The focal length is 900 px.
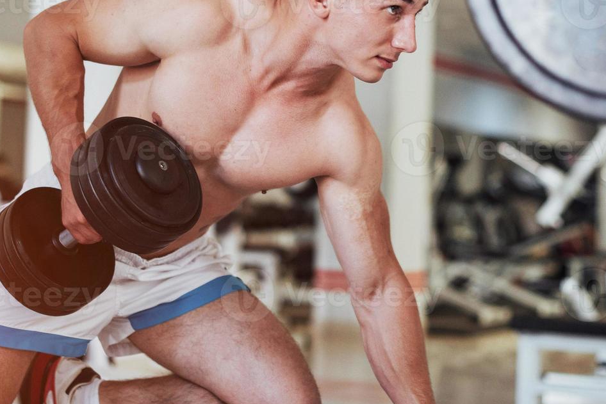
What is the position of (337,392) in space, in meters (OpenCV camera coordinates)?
(0.16, 0.91, 4.31)

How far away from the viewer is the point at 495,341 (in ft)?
22.2

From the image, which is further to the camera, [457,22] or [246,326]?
[457,22]

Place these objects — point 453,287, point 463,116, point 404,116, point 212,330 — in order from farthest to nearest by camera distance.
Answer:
point 463,116, point 453,287, point 404,116, point 212,330

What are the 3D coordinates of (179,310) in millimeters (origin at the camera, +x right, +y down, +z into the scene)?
(-264, 232, 1920)

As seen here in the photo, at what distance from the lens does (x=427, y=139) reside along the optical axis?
729 centimetres

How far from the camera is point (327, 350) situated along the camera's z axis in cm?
591

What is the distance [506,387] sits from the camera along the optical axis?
15.4 ft

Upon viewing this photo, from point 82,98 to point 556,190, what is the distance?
636 cm

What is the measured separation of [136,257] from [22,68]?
19.8 feet

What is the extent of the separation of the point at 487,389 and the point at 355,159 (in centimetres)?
306

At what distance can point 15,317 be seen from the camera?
5.53 ft

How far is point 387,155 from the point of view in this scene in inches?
261

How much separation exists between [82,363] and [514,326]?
1.84m

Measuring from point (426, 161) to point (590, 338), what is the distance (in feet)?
14.2

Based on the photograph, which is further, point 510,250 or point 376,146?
point 510,250

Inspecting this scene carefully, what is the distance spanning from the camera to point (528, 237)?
35.5 ft

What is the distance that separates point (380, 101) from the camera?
21.9 feet

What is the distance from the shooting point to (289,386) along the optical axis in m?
1.87

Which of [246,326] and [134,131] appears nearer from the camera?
[134,131]

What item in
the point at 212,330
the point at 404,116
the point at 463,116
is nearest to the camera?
the point at 212,330

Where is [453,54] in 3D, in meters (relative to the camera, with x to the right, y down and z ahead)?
(1.85, -1.82, 10.95)

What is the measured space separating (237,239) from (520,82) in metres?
5.00
